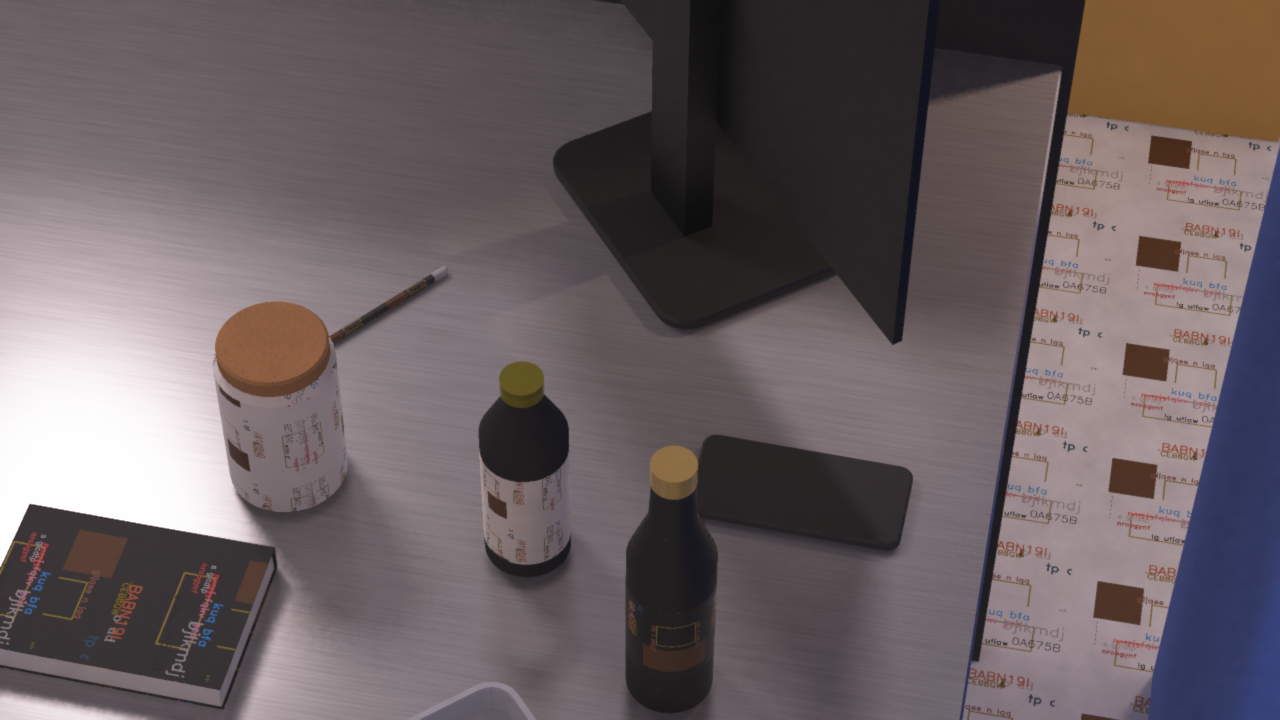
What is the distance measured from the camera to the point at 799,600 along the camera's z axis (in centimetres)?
202.6

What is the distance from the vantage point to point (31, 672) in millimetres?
1980

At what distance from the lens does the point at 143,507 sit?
207.7 centimetres

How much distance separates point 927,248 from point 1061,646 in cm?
90.3

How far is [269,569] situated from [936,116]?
2.254 feet

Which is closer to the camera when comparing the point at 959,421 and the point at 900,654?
the point at 900,654

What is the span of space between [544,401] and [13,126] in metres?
0.631

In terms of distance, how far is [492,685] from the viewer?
1.941m

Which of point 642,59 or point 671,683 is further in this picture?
point 642,59

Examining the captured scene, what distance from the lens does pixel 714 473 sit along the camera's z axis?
2090mm

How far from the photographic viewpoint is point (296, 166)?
2306 mm

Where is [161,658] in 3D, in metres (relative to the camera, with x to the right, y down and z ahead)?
(-0.325, 0.203, 1.961)

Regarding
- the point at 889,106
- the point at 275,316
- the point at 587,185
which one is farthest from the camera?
the point at 587,185

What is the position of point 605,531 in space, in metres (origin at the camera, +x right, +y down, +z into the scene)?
(-0.025, 0.123, 2.065)

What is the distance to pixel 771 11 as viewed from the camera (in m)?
2.005

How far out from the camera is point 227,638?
1972 mm

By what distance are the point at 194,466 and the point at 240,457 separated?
79 millimetres
